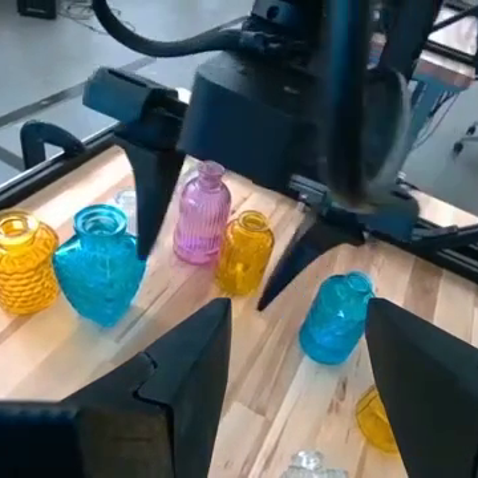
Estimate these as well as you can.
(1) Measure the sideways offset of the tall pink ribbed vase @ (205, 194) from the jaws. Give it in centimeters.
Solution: 8.1 cm to the left
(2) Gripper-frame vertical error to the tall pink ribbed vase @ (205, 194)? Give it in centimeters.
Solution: 6.2 cm down
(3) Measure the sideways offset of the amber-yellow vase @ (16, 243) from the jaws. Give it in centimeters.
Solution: 23.9 cm to the left
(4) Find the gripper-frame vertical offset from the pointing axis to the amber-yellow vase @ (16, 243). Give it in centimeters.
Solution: 7.9 cm down
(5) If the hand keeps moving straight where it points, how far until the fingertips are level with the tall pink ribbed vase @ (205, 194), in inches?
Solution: 15.3 in
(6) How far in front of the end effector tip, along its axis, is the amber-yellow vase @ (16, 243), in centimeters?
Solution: 27.0 cm
